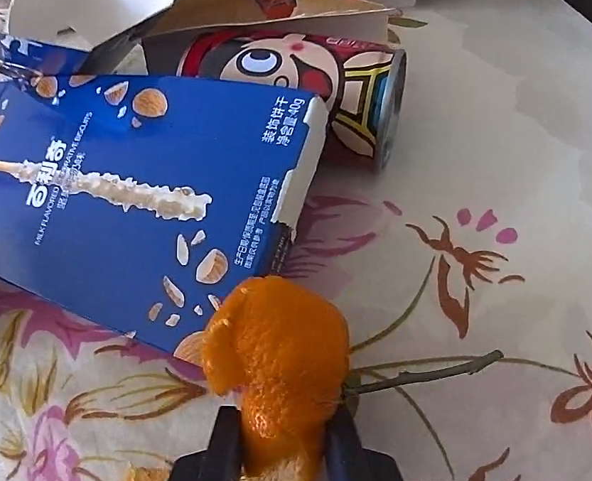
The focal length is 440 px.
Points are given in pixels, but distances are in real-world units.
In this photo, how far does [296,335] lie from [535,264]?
0.11 metres

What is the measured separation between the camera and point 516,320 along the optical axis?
0.14 meters

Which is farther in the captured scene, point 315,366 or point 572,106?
point 572,106

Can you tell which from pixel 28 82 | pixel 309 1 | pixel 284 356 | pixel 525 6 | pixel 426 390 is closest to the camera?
pixel 284 356

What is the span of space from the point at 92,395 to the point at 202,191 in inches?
3.25

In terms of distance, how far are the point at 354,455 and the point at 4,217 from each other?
15.3 centimetres

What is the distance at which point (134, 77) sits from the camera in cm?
15.0

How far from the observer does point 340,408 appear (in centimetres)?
11.1

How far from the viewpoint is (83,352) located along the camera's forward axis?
0.481ft

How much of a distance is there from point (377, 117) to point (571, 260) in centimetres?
9.5

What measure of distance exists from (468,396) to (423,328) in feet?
0.09

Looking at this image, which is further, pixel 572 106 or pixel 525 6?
pixel 525 6

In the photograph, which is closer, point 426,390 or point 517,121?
point 426,390

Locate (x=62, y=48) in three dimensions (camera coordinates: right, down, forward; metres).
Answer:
(-0.081, -0.072, 0.129)

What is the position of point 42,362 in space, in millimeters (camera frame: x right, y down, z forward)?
(-100, 45, 146)

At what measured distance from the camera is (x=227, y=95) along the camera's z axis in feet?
0.45

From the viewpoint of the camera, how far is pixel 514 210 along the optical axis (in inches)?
6.52

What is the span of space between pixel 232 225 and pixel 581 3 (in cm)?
50.9

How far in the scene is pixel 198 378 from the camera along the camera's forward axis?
138 millimetres

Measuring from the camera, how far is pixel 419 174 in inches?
7.04

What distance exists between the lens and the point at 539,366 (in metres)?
0.13

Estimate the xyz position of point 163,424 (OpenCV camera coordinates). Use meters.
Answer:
(-0.044, 0.059, 0.129)

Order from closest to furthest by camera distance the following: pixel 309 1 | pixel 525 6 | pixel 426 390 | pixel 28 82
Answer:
pixel 426 390, pixel 28 82, pixel 309 1, pixel 525 6
